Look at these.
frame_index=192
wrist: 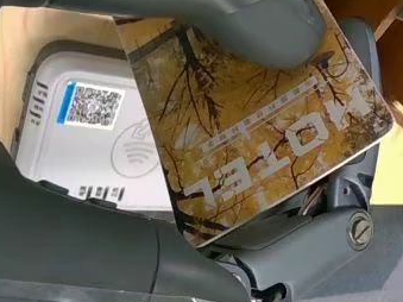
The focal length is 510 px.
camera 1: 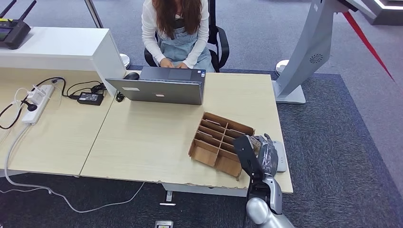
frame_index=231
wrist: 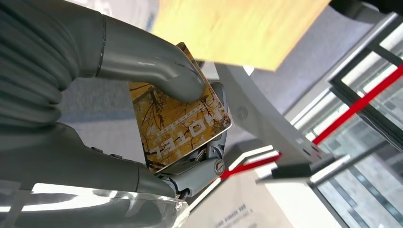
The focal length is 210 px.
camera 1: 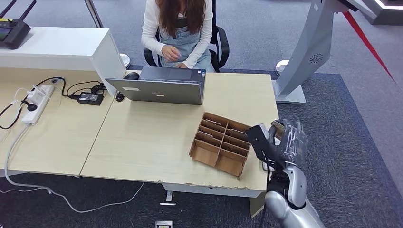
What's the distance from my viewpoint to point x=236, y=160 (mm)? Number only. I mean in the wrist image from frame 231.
3441

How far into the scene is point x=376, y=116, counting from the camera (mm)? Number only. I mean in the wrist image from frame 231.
3101

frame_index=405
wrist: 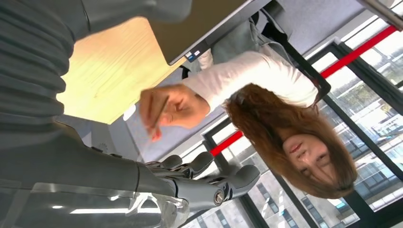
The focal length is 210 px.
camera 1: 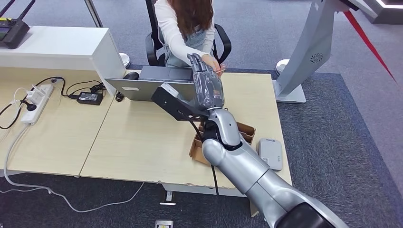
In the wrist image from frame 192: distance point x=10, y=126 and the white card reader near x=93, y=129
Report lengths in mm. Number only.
42

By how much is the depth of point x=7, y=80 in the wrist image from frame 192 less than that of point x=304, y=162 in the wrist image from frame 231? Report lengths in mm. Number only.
796

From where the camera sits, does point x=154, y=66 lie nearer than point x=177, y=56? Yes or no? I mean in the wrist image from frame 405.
No.

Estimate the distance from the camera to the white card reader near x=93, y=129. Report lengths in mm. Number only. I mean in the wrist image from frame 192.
264

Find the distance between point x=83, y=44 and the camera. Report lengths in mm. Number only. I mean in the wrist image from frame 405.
441

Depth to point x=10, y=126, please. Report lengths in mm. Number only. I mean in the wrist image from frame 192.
274

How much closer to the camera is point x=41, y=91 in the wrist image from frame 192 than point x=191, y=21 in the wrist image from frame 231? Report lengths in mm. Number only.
102

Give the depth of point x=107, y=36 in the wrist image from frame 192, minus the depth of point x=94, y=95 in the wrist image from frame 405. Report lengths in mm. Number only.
-320

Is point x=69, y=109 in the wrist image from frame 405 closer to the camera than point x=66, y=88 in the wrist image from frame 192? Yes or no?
No.

